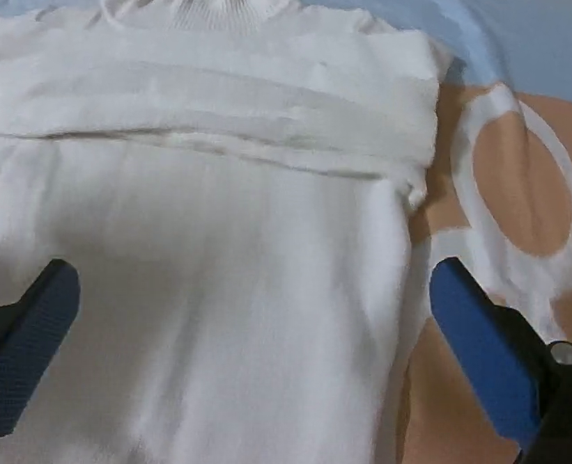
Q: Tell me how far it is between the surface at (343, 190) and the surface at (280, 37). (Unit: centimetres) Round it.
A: about 15 centimetres
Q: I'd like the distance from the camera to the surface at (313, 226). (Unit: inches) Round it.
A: about 9 inches
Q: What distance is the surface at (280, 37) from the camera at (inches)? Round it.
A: about 12 inches
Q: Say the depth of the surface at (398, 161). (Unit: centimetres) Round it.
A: about 23 centimetres
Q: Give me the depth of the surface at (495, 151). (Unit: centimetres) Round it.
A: about 26 centimetres
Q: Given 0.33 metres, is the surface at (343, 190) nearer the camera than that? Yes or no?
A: yes
